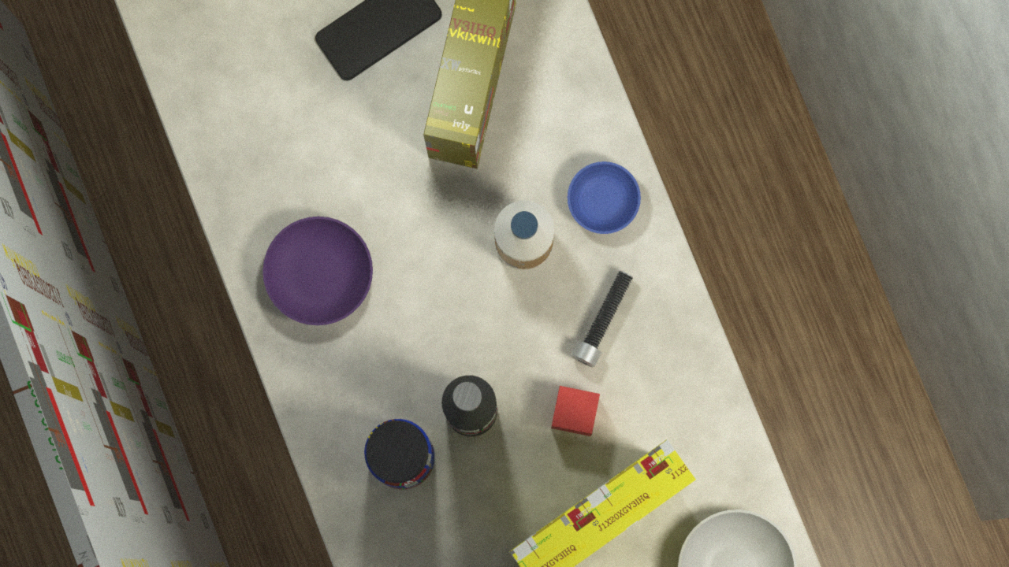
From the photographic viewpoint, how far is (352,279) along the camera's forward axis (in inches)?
108.88

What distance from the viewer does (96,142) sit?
137.03 inches

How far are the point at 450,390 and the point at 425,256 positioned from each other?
0.235 meters

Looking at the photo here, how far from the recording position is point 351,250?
276.6 cm

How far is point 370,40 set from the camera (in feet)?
9.177

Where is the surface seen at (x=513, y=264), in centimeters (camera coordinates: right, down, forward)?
(1.0, -2.2, 273.0)

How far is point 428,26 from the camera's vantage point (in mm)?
2800

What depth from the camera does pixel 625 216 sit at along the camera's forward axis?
2.767 m

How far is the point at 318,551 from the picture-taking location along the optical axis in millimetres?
3407

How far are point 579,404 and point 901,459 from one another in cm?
86.8

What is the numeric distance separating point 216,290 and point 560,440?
2.856ft

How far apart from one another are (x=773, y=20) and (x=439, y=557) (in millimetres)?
1117

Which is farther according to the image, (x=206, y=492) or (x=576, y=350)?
(x=206, y=492)

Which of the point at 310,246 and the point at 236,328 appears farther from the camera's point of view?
the point at 236,328

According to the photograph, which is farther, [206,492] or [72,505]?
[206,492]

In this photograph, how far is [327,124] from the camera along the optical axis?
9.166ft

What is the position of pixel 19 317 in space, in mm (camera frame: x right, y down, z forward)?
(-498, 35, 2453)

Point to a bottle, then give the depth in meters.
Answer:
[523, 235], 2.634 meters
